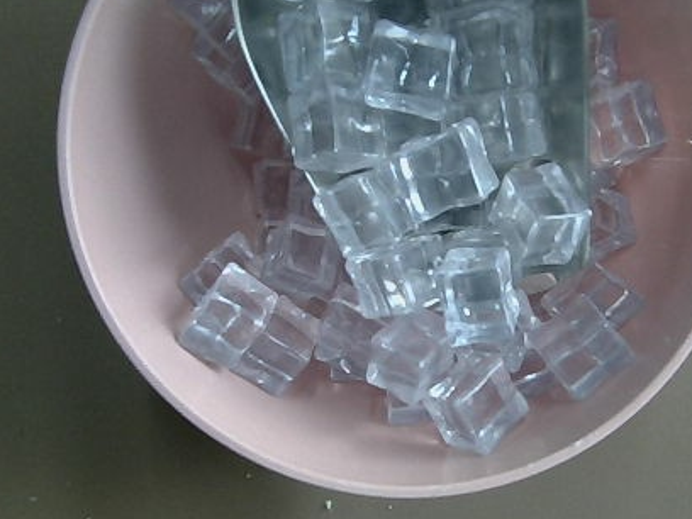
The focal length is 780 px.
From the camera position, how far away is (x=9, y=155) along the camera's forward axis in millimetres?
335

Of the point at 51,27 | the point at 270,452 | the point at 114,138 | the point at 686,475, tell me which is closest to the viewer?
the point at 270,452

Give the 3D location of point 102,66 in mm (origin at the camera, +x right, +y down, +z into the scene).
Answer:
(-71, -56, 241)

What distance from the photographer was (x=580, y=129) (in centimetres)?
23.3

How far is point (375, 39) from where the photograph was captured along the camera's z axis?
23.4 centimetres

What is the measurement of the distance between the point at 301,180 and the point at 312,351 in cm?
6.0

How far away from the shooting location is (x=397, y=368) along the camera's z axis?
0.247 meters

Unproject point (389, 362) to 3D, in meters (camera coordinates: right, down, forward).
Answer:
(0.014, 0.033, 0.249)

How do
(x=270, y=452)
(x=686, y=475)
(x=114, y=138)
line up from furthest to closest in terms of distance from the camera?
(x=686, y=475), (x=114, y=138), (x=270, y=452)

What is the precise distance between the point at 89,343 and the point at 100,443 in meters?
0.042

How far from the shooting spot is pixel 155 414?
1.080 ft

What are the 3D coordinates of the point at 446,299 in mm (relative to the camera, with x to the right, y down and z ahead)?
(30, 12, 235)

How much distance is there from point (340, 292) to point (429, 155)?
0.200 feet

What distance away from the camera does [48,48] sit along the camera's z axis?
335 mm

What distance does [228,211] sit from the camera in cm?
30.7

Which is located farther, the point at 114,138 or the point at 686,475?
the point at 686,475

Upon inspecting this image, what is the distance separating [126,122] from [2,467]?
0.165 metres

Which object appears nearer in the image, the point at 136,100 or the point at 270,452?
the point at 270,452

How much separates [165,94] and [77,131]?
0.046m

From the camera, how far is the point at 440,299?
0.237 meters

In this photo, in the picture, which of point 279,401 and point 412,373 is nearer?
point 412,373

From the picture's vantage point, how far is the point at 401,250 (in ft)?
0.785

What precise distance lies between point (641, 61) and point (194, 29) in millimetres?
151
